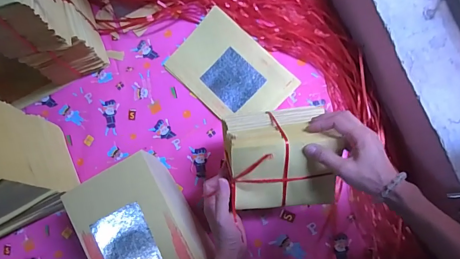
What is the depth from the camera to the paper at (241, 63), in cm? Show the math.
Opposite edges: (191, 32), (275, 109)
Physical span across the view ≈ 22.6 cm
Span in the image = √((275 - 191)² + (109 - 32)²) = 114 px
Focal length ≈ 330 px
Depth = focal length · physical span / span in the image = 330 · 22.6 / 114 = 65.4 cm
